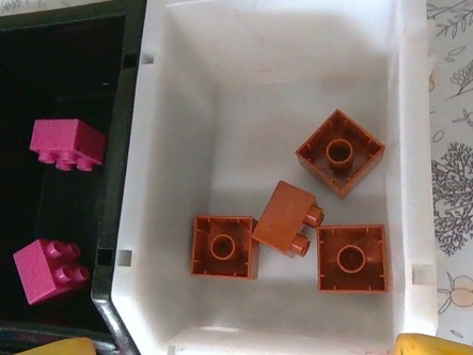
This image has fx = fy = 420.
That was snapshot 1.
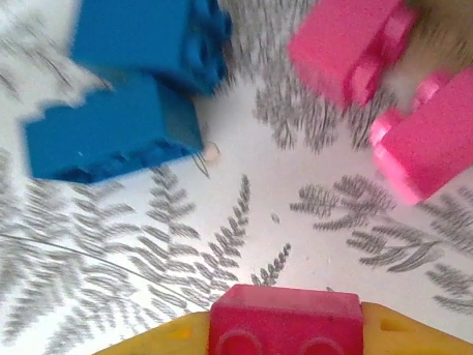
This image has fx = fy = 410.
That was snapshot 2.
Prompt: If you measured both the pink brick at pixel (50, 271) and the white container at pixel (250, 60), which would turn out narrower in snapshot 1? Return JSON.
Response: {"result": "pink brick"}

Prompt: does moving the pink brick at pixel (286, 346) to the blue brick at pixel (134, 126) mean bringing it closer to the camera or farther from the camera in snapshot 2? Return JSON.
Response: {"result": "farther"}

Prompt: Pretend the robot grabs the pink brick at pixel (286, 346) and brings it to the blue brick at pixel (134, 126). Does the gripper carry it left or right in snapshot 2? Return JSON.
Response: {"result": "left"}

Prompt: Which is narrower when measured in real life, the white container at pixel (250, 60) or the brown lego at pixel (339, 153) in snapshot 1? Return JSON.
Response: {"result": "brown lego"}

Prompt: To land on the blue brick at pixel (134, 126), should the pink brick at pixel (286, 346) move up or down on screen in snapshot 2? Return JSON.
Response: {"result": "up"}

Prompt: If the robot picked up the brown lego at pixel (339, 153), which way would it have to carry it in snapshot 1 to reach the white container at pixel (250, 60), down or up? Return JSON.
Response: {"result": "up"}

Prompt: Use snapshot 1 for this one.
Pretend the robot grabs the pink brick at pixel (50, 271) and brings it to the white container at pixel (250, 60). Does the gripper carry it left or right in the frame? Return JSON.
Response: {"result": "right"}

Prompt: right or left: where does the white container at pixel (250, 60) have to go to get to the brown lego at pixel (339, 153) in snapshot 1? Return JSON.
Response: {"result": "right"}

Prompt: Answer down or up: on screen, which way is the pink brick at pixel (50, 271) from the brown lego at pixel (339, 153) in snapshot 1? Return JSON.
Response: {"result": "down"}

